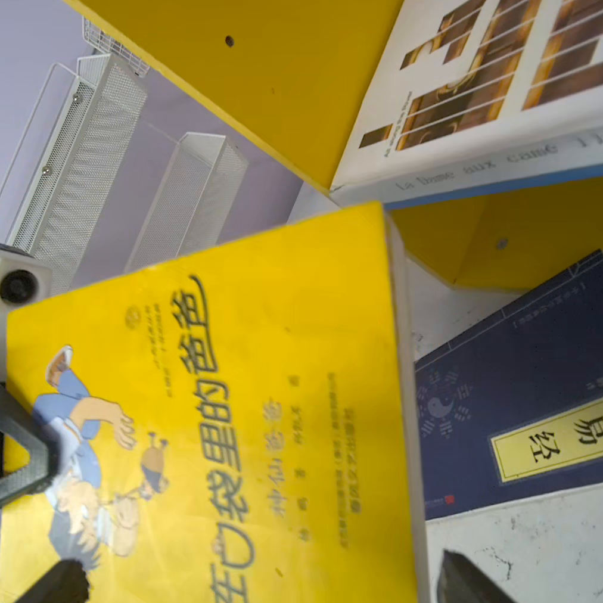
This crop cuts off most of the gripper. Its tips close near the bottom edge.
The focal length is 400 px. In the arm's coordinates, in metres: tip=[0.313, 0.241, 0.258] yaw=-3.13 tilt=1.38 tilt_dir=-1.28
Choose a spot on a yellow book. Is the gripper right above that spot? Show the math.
Yellow book: at (212, 378)
Going straight down, the gripper lands at: (349, 597)
Error right in the picture ≈ -0.010 m
Error up in the picture ≈ 0.059 m
Picture right, in the arm's axes = (cos(yaw), sin(yaw)) = (cos(-3.13), sin(-3.13)) = (-1.000, -0.012)
Picture up, in the arm's axes = (-sin(yaw), cos(yaw)) = (0.012, -1.000)
Move = error right × picture right + error up × picture up = -0.010 × (-1.000, -0.012) + 0.059 × (0.012, -1.000) = (0.011, -0.059) m
Goal = tip + move = (0.313, 0.241) + (0.011, -0.059) = (0.324, 0.182) m
Distance to move = √(0.011² + (-0.059)²) = 0.060 m
Lined up (within 0.02 m)? 0.060 ≥ 0.02, so no
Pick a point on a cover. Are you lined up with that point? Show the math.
Cover: at (558, 400)
Going straight down, the gripper lands at: (349, 597)
Error right in the picture ≈ 0.028 m
Error up in the picture ≈ 0.126 m
Picture right, in the arm's axes = (cos(yaw), sin(yaw)) = (cos(-3.13), sin(-3.13)) = (-1.000, -0.012)
Picture up, in the arm's axes = (-sin(yaw), cos(yaw)) = (0.012, -1.000)
Move = error right × picture right + error up × picture up = 0.028 × (-1.000, -0.012) + 0.126 × (0.012, -1.000) = (-0.026, -0.126) m
Goal = tip + move = (0.313, 0.241) + (-0.026, -0.126) = (0.287, 0.115) m
Distance to move = √((-0.026)² + (-0.126)²) = 0.129 m
Lined up (within 0.02 m)? 0.129 ≥ 0.02, so no
